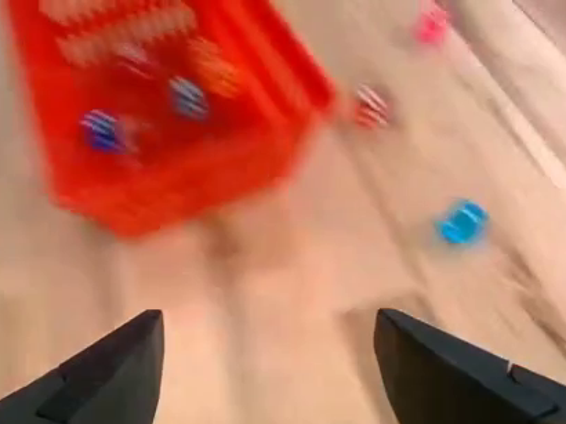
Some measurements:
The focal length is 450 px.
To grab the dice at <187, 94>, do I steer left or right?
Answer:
The answer is left.
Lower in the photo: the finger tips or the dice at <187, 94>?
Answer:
In the photo, the finger tips appear lower than the dice at <187, 94>.
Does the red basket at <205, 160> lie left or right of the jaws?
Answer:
Left, as far as I can tell.
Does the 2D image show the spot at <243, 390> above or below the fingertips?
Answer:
The spot at <243, 390> appears below the fingertips in the 2D image.
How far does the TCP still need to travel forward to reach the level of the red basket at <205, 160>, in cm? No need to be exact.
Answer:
The red basket at <205, 160>: 7 cm.
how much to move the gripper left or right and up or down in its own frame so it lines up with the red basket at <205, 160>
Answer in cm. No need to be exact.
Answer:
Shift 2 cm to the left and 3 cm up.
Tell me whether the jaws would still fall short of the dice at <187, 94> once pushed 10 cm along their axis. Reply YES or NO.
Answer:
YES
